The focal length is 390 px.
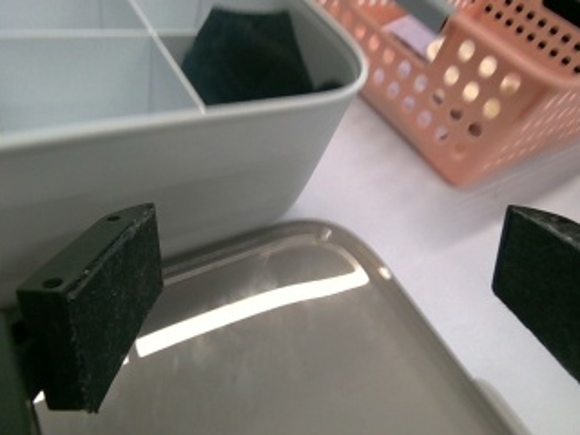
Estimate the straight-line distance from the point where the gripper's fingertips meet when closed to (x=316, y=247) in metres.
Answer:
0.071

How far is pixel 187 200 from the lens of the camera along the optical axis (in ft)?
0.430

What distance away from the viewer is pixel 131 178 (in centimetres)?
10.7

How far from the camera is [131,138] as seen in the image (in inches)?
3.75

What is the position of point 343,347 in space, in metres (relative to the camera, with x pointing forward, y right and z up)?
(0.158, 0.021, -0.052)

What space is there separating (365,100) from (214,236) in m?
0.175

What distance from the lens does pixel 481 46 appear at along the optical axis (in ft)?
0.663

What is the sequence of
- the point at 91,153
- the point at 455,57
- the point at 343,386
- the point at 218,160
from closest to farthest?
the point at 91,153
the point at 218,160
the point at 343,386
the point at 455,57

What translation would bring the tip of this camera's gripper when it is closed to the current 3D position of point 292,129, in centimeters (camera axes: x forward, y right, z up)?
(1.6, -0.8, 3.6)

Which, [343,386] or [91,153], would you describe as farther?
[343,386]

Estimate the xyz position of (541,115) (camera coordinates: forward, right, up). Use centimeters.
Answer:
(21.0, 13.4, 5.5)

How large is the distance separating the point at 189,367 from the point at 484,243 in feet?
0.574

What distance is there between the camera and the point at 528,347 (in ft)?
0.617

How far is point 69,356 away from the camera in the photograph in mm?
62

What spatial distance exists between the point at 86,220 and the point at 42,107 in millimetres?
82

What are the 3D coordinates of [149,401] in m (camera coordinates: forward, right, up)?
(0.128, -0.046, -0.060)

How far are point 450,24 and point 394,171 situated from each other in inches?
3.31

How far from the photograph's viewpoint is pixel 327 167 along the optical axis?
22.8 cm

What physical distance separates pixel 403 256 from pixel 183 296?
0.111m

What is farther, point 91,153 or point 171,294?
point 171,294

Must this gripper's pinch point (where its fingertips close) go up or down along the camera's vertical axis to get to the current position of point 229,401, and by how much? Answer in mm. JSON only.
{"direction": "down", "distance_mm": 56}

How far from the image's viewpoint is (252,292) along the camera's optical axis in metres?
0.161

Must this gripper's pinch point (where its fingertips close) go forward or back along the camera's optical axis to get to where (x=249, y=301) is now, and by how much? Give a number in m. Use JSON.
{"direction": "forward", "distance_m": 0.045}

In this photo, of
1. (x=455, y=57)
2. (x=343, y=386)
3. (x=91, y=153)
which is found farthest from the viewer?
(x=455, y=57)

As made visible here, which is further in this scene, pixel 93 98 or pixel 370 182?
pixel 370 182

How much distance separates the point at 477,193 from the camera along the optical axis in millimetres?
252

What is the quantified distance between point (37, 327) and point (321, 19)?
15.4cm
